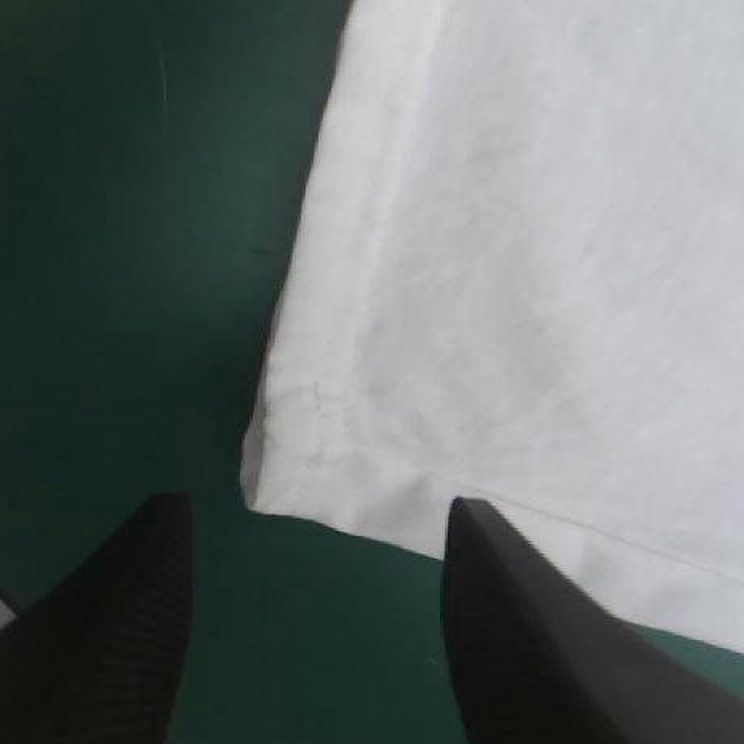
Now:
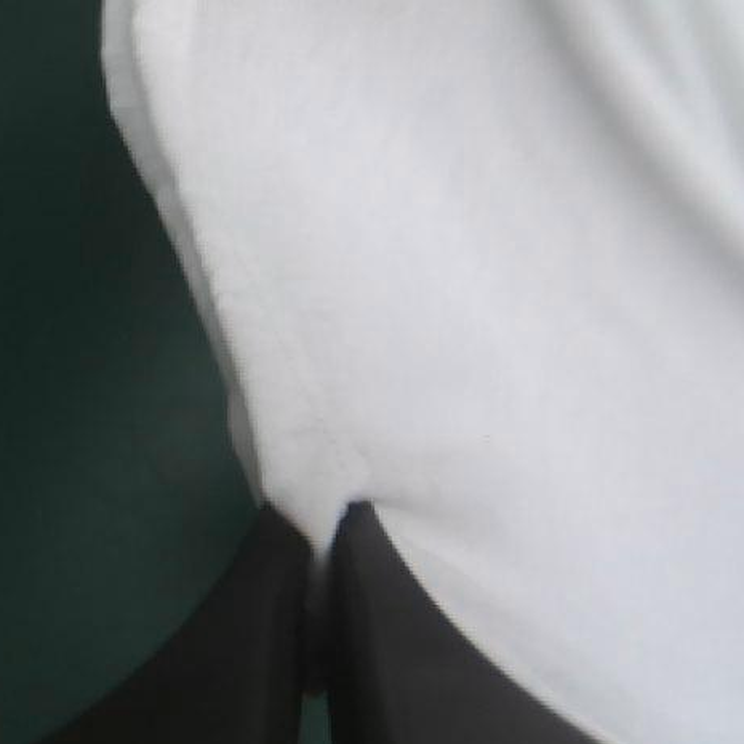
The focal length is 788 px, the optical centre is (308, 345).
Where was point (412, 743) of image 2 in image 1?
on the gripper
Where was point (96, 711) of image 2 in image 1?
on the gripper
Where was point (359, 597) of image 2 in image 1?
on the gripper
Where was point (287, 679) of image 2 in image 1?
on the gripper
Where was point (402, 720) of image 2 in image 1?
on the gripper
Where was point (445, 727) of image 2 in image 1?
on the gripper
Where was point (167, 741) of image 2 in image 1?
on the gripper
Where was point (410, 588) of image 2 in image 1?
on the gripper
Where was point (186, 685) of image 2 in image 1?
on the gripper
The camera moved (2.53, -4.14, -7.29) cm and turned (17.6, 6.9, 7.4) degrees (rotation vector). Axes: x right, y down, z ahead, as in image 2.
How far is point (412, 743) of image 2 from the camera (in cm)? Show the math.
In image 1: it moves with the camera, so can't triangulate
Depth ≈ 6.2 cm
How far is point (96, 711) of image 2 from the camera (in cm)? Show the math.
In image 1: it moves with the camera, so can't triangulate
Depth ≈ 6.7 cm
